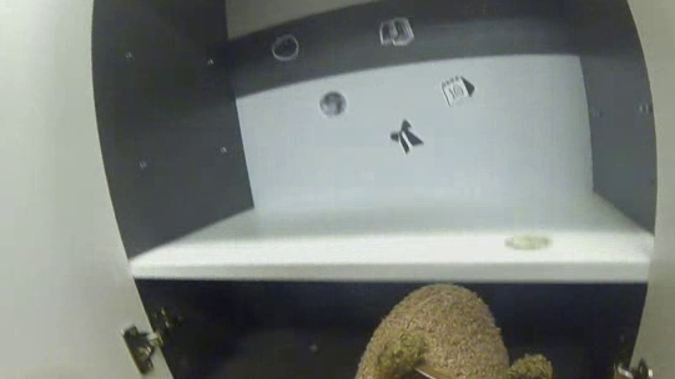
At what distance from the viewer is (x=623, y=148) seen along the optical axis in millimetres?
294

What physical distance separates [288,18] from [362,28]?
0.117m

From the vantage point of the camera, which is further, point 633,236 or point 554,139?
point 554,139

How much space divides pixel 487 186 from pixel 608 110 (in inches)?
8.13

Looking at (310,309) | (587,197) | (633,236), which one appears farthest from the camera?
(310,309)

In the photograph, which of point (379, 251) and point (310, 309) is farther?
point (310, 309)

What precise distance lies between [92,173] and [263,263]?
0.217 meters

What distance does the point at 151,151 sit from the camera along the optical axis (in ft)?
1.442

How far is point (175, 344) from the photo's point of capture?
0.404 metres

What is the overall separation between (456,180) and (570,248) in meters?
0.269

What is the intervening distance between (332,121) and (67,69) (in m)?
0.355

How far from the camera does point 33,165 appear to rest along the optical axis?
291 mm

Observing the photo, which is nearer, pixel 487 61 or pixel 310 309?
pixel 487 61

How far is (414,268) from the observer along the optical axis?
0.859ft

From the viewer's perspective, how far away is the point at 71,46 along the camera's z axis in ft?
1.088

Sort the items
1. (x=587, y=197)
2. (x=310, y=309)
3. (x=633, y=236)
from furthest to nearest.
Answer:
1. (x=310, y=309)
2. (x=587, y=197)
3. (x=633, y=236)

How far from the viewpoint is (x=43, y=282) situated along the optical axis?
28.1cm

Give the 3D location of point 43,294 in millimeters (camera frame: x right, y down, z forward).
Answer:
(-269, 85, 277)

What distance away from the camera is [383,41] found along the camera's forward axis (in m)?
0.510

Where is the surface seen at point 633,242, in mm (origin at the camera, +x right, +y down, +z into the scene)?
(216, 29, 233)

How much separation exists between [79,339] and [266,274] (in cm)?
20.6

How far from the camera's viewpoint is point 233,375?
442 mm

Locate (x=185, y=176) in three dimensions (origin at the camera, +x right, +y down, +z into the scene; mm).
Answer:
(-194, -27, 489)
